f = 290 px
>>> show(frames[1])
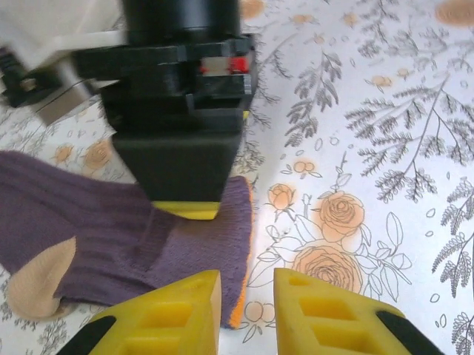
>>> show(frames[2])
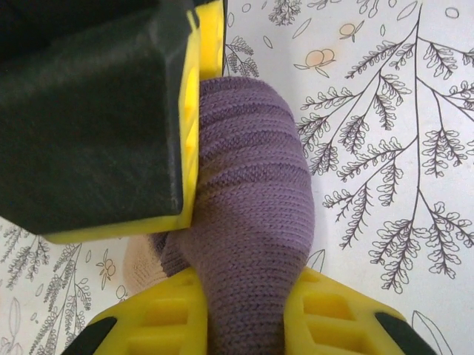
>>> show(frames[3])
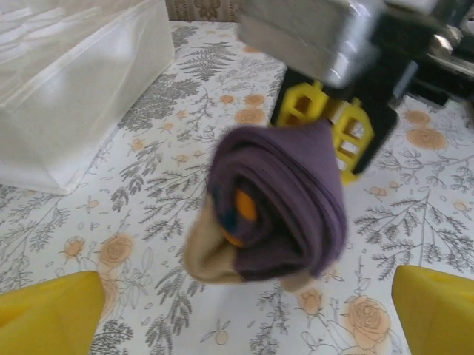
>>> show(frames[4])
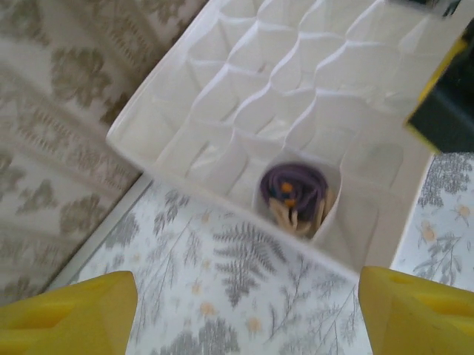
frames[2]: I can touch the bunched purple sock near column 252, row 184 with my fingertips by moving 2 millimetres to the right, 38 millimetres up and 3 millimetres back.
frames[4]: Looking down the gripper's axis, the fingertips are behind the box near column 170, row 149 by 242 millimetres.
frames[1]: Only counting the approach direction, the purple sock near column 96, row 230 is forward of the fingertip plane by 90 millimetres.
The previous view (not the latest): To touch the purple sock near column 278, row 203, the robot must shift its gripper 13 millimetres to the right, 16 millimetres up and 24 millimetres forward.
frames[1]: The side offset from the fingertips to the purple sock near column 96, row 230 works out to 99 millimetres to the left.
